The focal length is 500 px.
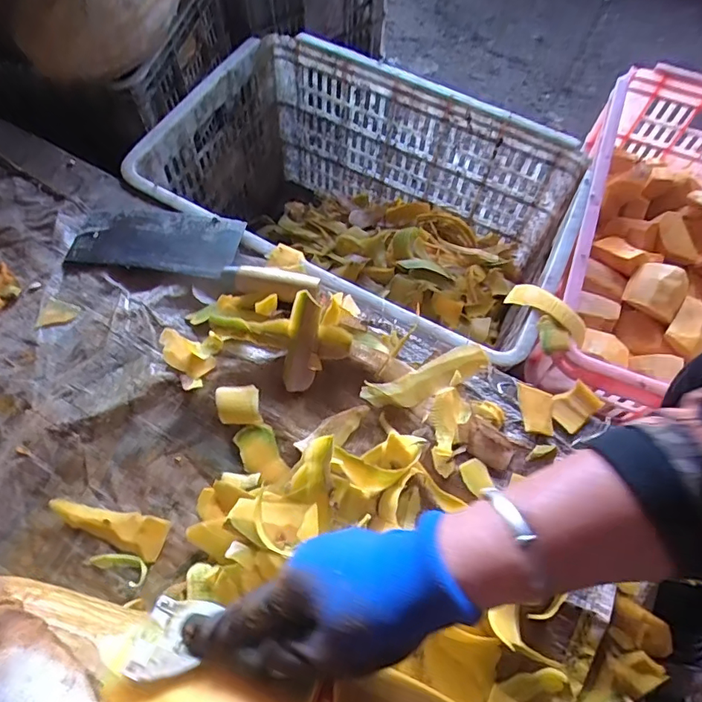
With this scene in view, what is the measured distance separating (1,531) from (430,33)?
47.47 inches

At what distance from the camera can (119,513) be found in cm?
40.7

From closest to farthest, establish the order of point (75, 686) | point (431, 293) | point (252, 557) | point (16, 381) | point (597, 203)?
point (75, 686) → point (252, 557) → point (16, 381) → point (597, 203) → point (431, 293)

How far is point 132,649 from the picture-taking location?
30.5cm

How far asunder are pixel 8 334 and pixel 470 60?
105.8cm

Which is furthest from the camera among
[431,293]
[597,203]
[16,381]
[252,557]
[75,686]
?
[431,293]

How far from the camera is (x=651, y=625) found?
0.382m

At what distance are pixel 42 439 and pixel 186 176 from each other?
1.351 ft

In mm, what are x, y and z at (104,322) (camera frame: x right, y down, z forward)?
(-243, -28, 490)

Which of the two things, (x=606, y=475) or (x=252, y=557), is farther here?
(x=252, y=557)

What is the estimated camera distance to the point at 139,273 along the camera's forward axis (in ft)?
1.675

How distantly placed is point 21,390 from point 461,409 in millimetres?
396

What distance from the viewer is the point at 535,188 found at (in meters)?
0.718

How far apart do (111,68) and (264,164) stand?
291 mm

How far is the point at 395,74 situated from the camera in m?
0.668

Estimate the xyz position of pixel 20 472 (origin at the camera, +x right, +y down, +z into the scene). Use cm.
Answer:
(-27.3, 10.1, 41.2)

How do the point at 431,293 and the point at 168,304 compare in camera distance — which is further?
the point at 431,293

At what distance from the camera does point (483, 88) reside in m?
1.019

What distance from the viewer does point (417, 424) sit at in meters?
0.446

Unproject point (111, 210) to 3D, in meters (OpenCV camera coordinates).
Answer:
(-0.264, -0.155, 0.549)

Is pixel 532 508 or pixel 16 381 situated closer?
pixel 532 508

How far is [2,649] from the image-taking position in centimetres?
26.5

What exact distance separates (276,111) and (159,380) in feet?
1.841
